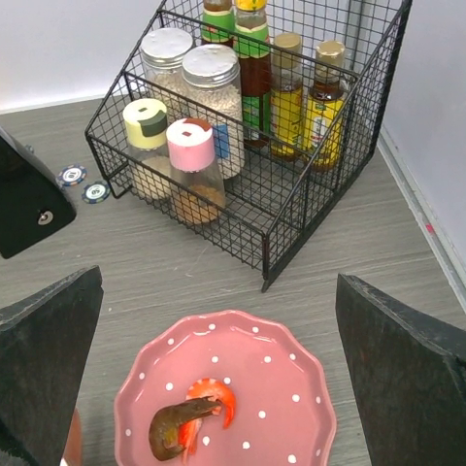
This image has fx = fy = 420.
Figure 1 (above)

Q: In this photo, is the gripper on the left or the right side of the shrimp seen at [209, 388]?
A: right
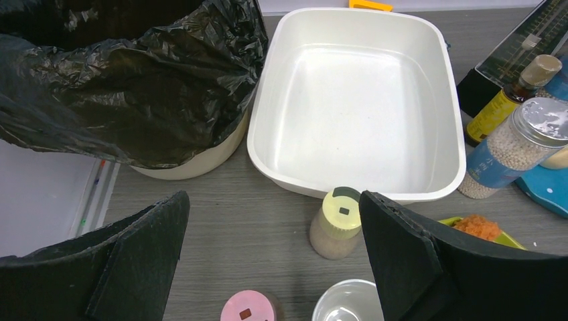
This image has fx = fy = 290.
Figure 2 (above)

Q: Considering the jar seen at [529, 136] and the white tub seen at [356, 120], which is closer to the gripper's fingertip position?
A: jar
